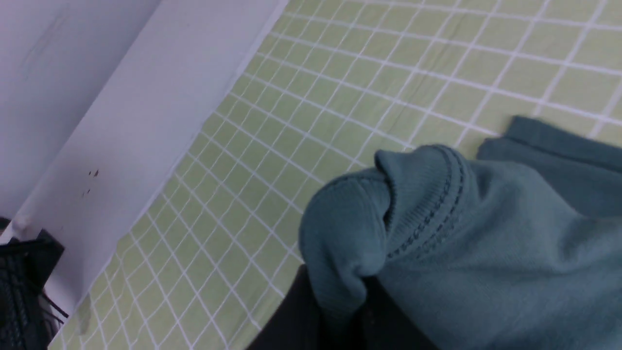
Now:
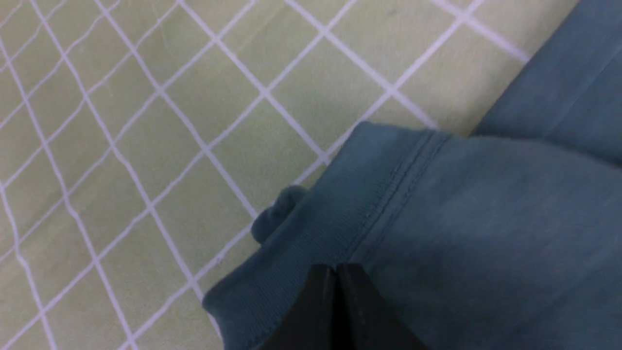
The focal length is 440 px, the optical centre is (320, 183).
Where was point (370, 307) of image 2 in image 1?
on the gripper
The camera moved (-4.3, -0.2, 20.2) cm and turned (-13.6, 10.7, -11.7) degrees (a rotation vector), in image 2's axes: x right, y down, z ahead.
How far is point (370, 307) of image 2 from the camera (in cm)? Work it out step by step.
In image 1: it moves with the camera, so can't triangulate
Estimated depth ≈ 9.0 cm
